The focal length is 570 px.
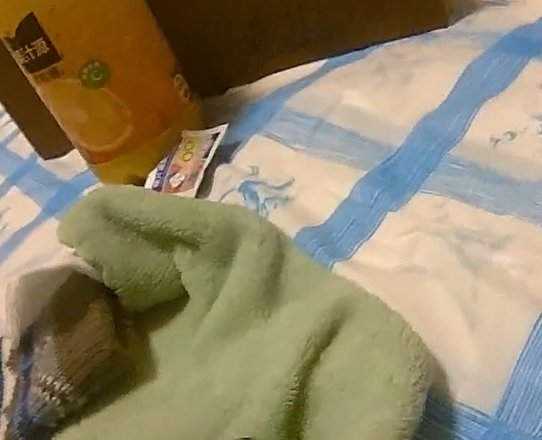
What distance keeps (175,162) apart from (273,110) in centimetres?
6.6

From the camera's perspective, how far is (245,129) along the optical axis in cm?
34.2

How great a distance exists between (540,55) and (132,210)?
225mm

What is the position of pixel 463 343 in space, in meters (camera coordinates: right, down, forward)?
(0.063, 0.040, 0.179)

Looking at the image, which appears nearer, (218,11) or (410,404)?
(410,404)

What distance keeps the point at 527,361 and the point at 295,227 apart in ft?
0.42

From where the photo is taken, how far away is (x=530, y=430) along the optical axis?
0.471ft

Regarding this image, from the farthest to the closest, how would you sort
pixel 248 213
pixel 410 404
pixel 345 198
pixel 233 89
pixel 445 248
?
pixel 233 89 → pixel 345 198 → pixel 248 213 → pixel 445 248 → pixel 410 404

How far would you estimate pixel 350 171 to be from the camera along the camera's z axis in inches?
10.90

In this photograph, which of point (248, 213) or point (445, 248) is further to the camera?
point (248, 213)

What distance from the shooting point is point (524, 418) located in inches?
5.80

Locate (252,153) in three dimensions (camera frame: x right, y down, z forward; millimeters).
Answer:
(-11, -38, 323)

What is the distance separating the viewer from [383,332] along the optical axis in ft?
0.51

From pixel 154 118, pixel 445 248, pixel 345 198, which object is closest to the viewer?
pixel 445 248

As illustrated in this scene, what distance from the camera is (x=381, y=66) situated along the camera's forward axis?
337mm

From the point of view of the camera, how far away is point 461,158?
0.826 feet

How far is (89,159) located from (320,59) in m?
0.16

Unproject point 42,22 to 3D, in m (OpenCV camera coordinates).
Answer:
(-0.126, -0.112, 0.290)

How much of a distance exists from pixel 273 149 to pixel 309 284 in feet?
0.41

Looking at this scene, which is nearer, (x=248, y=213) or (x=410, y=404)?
(x=410, y=404)

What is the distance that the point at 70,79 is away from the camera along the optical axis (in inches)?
12.30

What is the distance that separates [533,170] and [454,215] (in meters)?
0.04

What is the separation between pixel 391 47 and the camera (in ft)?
1.17
